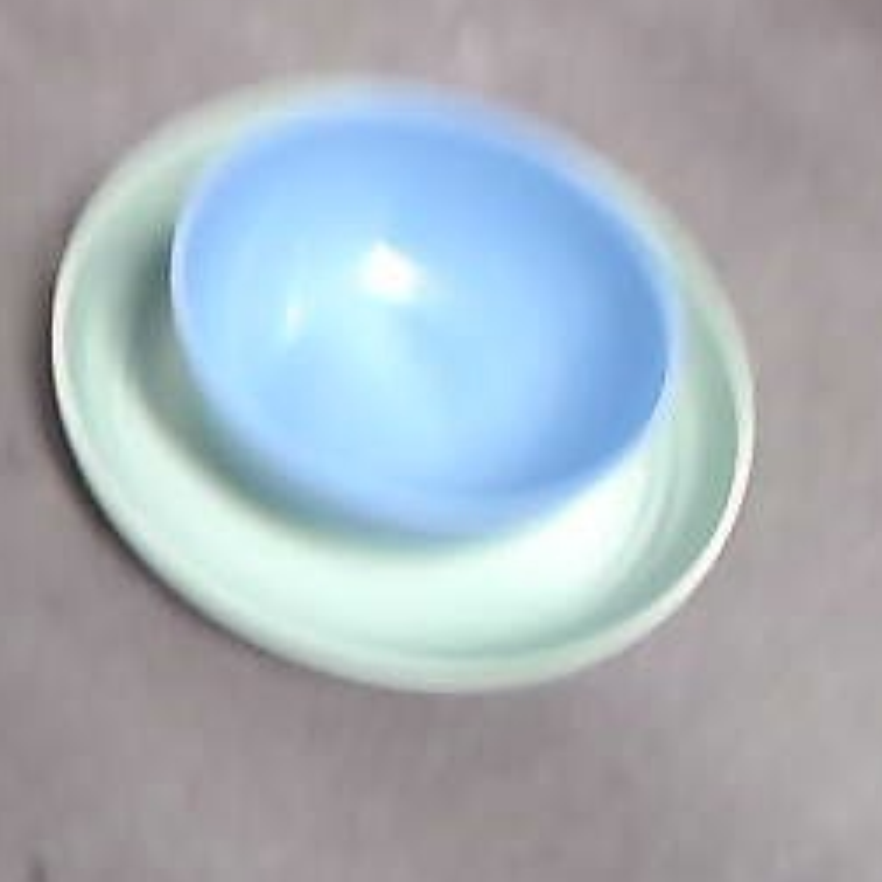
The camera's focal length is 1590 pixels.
The real-world width of the bowl is close to 134 mm.
Taking depth into account, the bowl at (418, 313) and the plate at (593, 579) are 98 mm apart.
The plate lies at roughly 448 mm from the camera.
